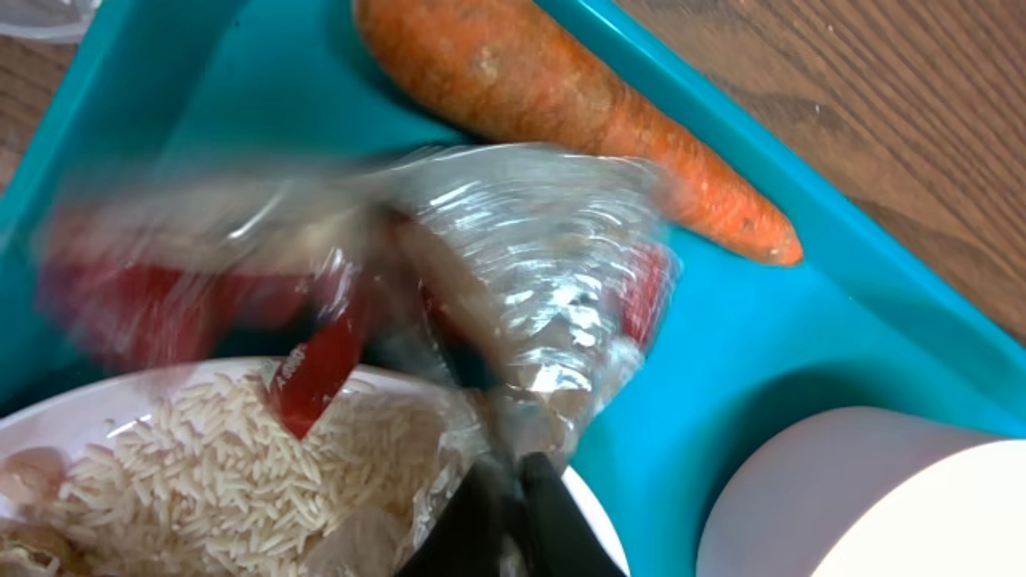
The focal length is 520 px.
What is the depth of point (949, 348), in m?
0.17
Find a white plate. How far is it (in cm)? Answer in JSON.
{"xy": [76, 419], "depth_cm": 10.6}
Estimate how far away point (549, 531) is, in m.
0.07
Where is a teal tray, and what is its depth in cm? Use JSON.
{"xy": [226, 74], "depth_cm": 11.0}
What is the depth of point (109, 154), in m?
0.10
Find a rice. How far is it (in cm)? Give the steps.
Position in the image: (212, 497)
Opposite edges: (69, 476), (435, 476)
Apparent size = 435 - 69 = 366 px
Physical size ≈ 8.0 cm
Distance from the camera = focal length * physical size / apparent size = 520 * 8.0 / 366 = 11.4 cm
